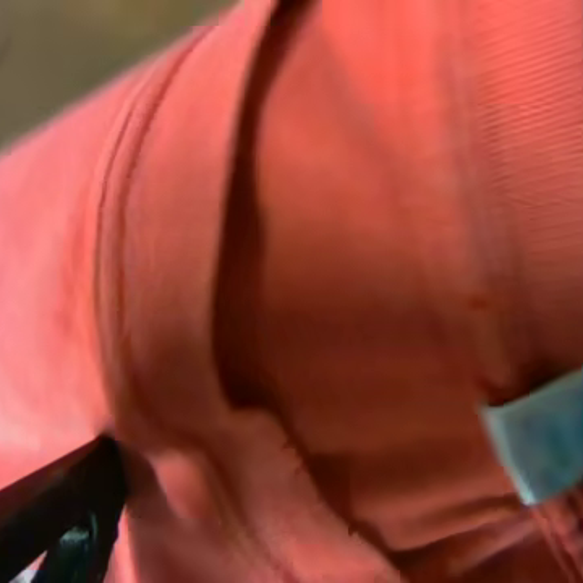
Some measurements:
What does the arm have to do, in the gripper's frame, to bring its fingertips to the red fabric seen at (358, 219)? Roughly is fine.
0 centimeters left, 4 centimeters up and 3 centimeters forward in the gripper frame.
